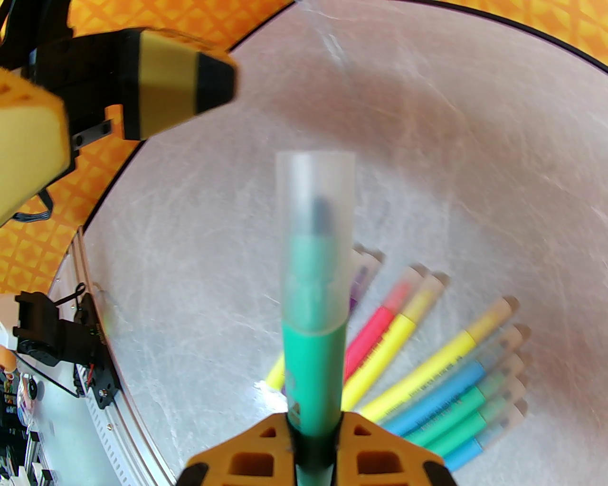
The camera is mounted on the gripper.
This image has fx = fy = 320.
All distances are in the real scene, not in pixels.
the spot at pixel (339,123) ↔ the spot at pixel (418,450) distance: 32 centimeters
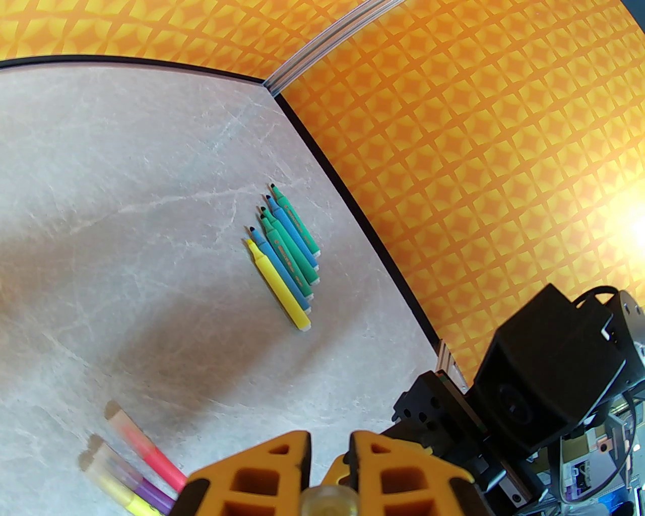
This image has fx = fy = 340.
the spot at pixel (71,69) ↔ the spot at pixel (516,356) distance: 48 centimeters
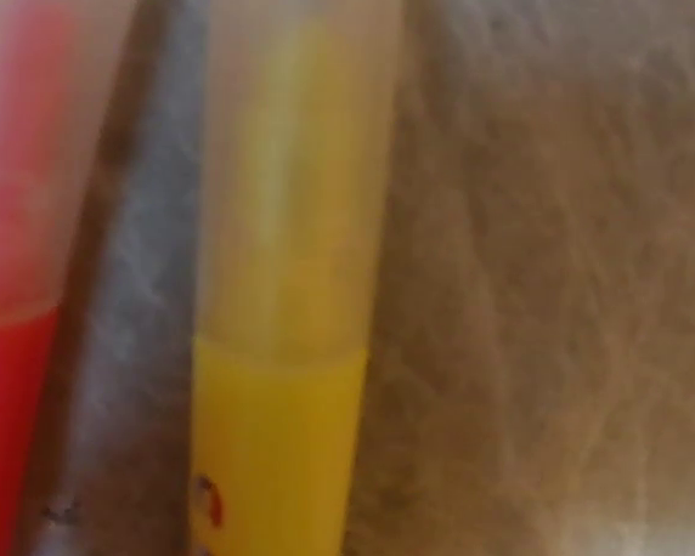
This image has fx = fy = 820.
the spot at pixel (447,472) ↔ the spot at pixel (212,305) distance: 4 centimeters
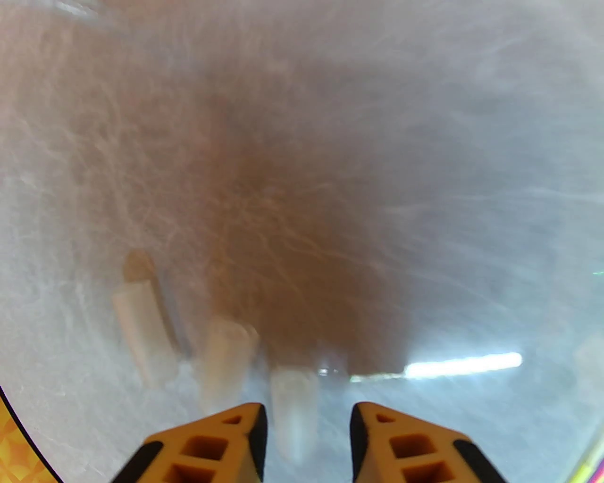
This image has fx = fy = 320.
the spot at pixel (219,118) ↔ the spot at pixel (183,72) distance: 2 centimeters
